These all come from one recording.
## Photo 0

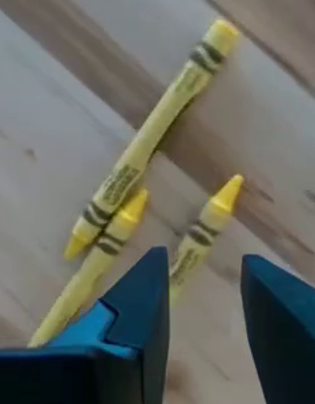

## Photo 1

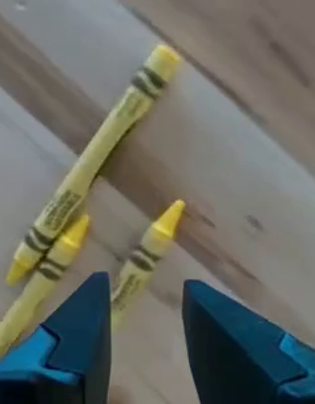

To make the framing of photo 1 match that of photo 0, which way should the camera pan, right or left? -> left
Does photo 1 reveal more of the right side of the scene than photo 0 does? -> yes
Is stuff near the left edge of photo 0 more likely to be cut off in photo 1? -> yes
